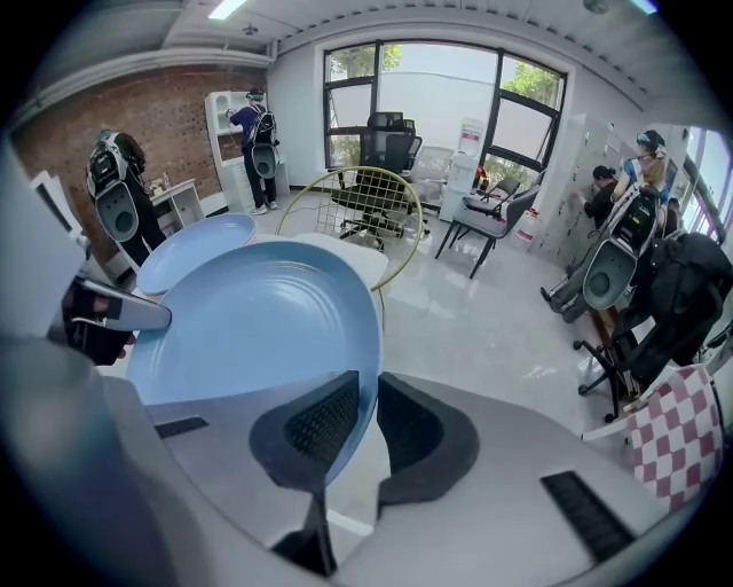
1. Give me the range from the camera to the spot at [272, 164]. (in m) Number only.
1.80
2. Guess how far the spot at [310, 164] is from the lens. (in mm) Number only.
2645
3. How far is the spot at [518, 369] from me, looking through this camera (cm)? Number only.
75
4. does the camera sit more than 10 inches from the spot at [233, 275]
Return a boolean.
false
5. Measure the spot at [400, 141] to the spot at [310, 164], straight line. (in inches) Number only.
85
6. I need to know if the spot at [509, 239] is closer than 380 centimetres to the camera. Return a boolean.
true
